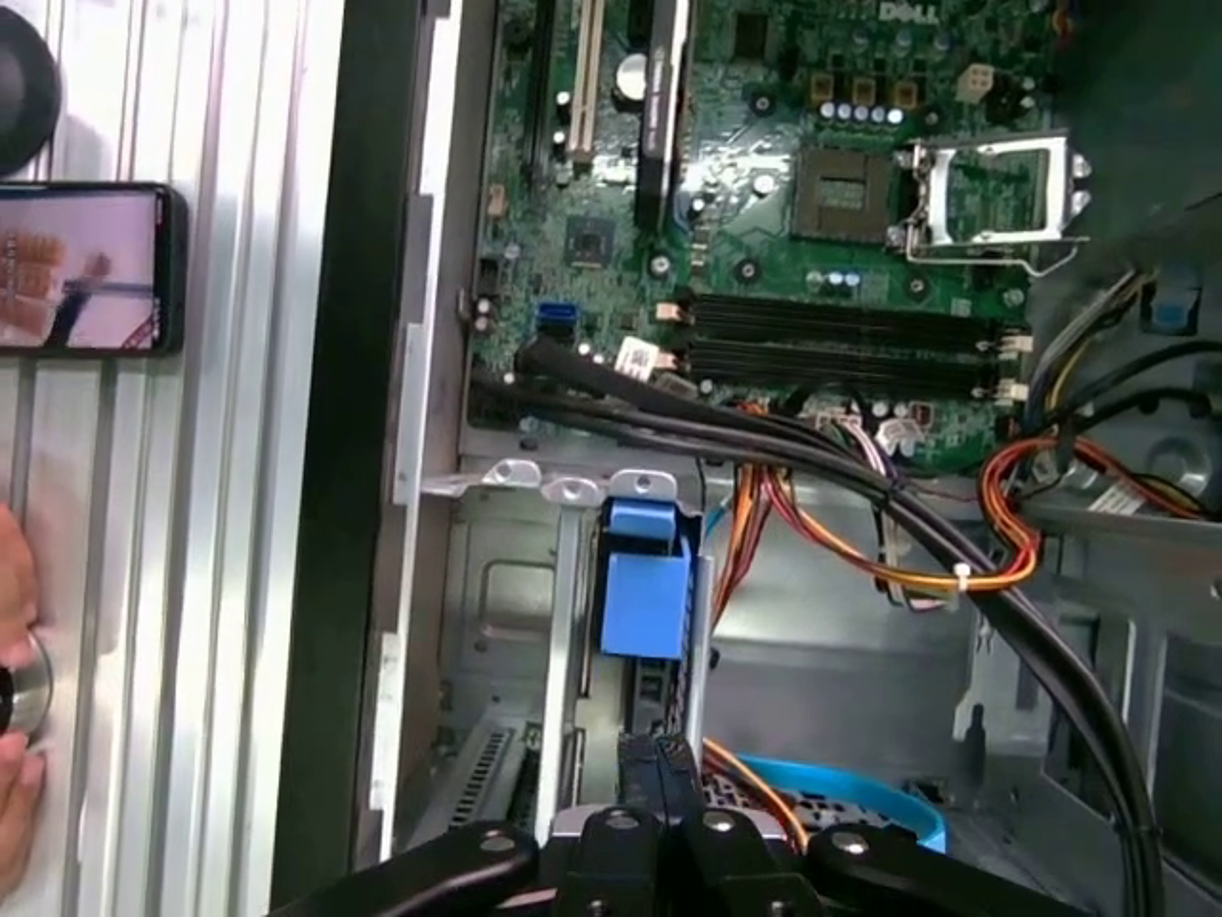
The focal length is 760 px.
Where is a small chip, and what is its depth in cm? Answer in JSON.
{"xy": [587, 234], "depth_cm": 33.5}
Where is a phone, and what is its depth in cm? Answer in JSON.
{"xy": [90, 249], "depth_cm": 34.6}
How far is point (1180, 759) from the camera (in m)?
0.279
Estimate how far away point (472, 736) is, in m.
0.324
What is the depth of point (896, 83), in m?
0.332
